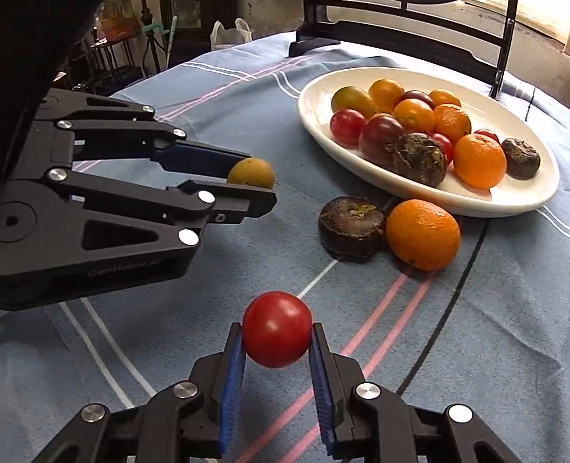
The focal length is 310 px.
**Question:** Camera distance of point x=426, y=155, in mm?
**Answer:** Approx. 187 mm

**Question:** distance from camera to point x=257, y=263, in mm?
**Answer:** Approx. 179 mm

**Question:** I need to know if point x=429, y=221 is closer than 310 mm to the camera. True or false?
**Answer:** True

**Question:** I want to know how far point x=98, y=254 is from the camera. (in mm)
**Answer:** Approx. 79 mm

